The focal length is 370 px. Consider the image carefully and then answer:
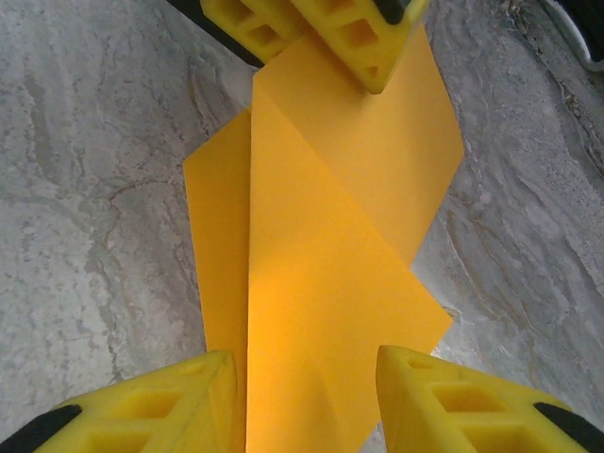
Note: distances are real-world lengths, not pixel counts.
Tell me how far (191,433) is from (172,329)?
6.3 centimetres

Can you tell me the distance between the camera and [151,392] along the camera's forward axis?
7.1 centimetres

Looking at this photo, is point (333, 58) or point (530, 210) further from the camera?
point (530, 210)

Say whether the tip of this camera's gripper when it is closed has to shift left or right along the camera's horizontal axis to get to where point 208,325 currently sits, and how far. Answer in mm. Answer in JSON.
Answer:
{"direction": "left", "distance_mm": 32}

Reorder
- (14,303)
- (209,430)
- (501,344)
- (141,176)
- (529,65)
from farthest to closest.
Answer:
(529,65)
(501,344)
(141,176)
(14,303)
(209,430)

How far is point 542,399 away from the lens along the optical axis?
65 millimetres

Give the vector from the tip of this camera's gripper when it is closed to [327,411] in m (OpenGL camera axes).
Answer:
(0.006, -0.017, -0.011)

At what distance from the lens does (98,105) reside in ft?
0.461

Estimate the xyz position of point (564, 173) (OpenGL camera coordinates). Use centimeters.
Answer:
(15.8, 3.2, -22.0)

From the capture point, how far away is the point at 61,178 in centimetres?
12.5

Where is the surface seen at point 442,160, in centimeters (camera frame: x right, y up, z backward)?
(6.6, 3.1, -17.4)

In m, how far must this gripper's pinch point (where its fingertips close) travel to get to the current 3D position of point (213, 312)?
0.039

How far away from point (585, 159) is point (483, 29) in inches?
4.42

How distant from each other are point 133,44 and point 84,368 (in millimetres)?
130

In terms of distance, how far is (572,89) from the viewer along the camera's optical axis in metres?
0.263

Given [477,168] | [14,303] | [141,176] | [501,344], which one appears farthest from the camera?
[477,168]

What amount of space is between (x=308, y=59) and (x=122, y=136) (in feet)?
0.256

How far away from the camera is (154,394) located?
7.1cm

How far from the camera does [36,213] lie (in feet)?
0.388

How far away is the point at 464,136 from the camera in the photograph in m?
0.203

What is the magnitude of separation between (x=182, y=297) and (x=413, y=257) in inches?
3.72

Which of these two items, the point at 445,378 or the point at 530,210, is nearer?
the point at 445,378

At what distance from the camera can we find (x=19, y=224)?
0.115 meters

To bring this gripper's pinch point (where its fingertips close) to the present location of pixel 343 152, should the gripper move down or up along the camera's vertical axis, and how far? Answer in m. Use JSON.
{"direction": "up", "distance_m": 0.059}

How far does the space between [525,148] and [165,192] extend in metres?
0.203

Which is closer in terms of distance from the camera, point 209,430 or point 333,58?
point 209,430

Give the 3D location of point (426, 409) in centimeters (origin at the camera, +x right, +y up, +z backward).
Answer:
(2.1, -3.1, -6.2)
